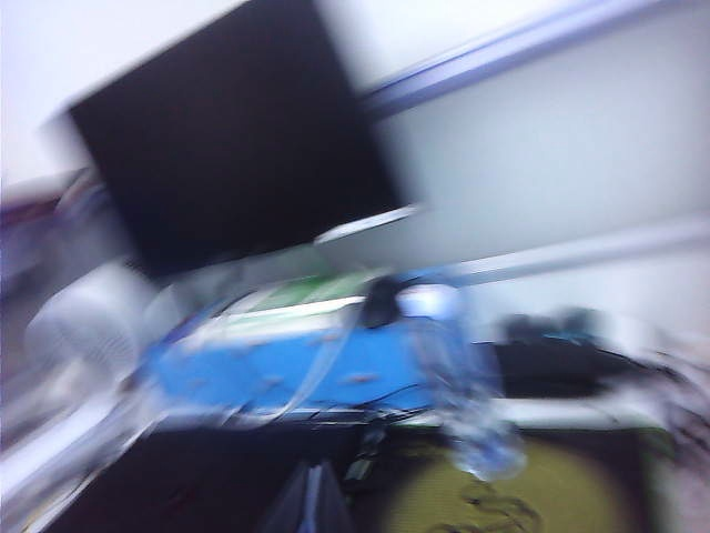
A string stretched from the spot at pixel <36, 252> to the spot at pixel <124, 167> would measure 41.8 centimeters.
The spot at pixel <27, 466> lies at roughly 75.1 centimeters from the camera.
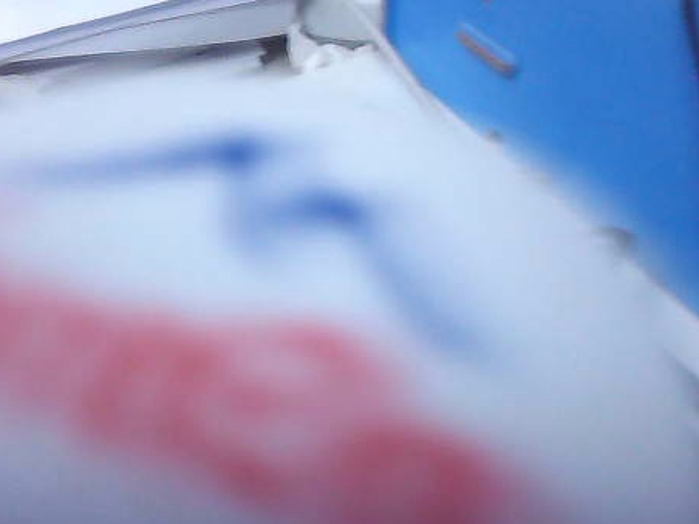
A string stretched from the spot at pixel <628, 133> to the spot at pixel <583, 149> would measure 2.6 centimeters.
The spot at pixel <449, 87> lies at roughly 36.6 centimeters from the camera.
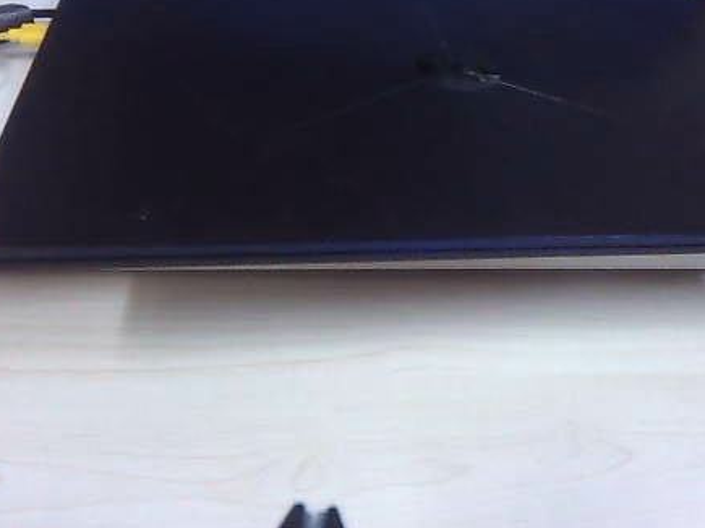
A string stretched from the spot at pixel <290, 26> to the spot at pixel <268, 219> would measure 15.4 centimeters.
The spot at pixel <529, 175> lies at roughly 26.5 centimeters from the camera.
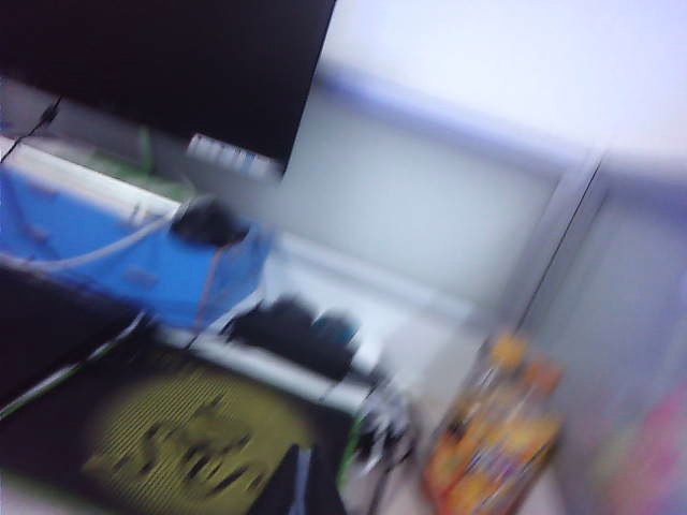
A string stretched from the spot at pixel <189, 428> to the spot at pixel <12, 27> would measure 61.1 centimeters.
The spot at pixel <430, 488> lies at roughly 55.7 centimeters from the camera.
